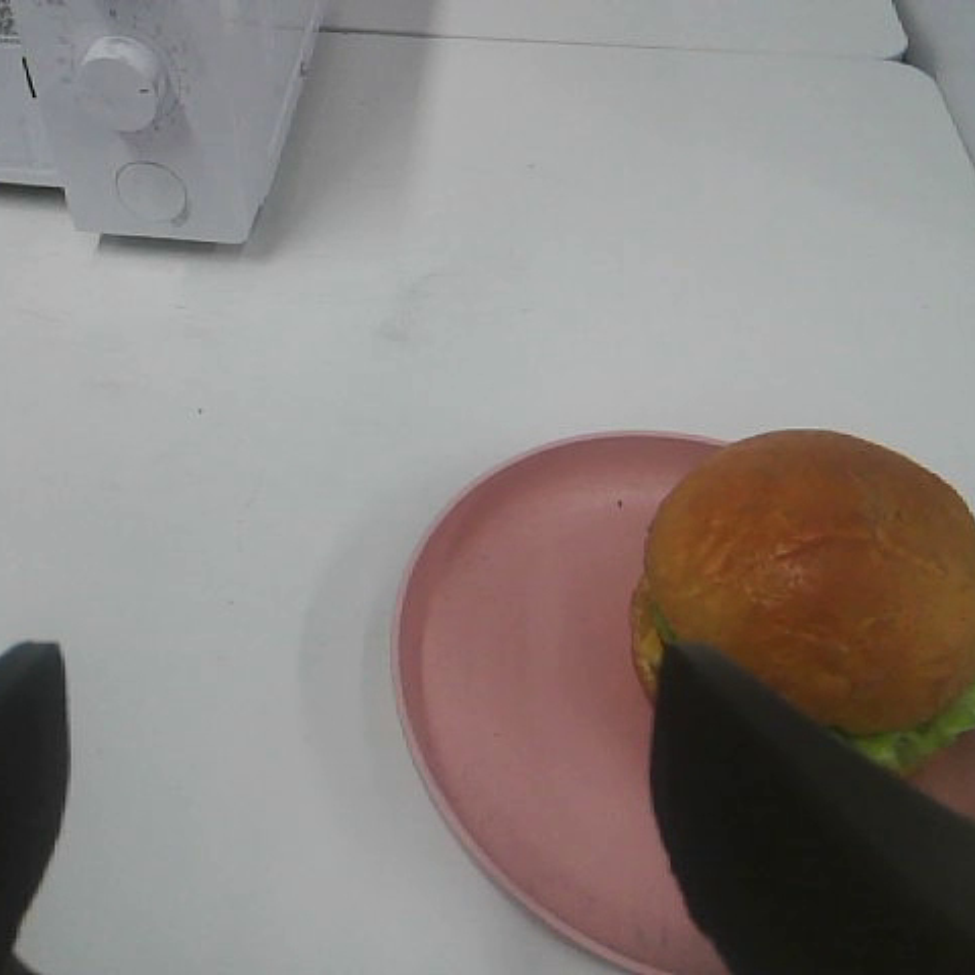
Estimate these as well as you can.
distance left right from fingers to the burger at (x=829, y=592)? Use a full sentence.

To line the gripper up with the burger at (x=829, y=592), it needs to move 5.4 inches right.

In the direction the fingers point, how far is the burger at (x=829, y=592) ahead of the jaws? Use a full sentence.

In the pointing direction, the distance still to close between the jaws and the burger at (x=829, y=592) is 6.2 inches.

